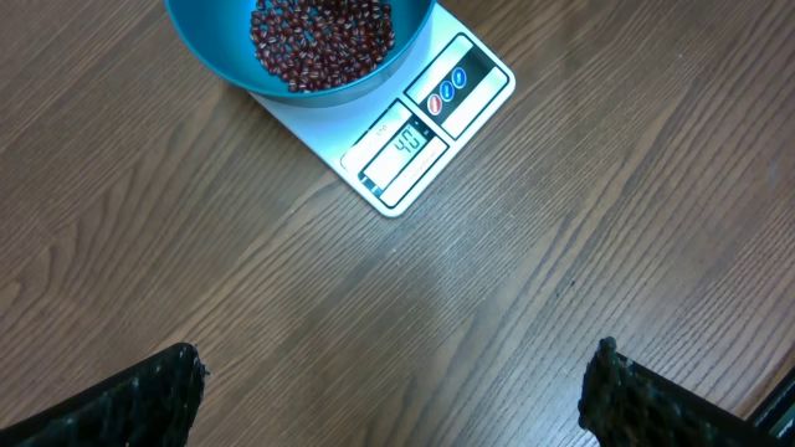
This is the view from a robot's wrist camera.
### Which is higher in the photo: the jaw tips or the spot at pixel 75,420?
The jaw tips

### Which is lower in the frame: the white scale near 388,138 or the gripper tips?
The gripper tips

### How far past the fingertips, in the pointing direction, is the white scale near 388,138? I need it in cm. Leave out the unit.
23.8

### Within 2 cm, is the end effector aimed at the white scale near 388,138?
Yes

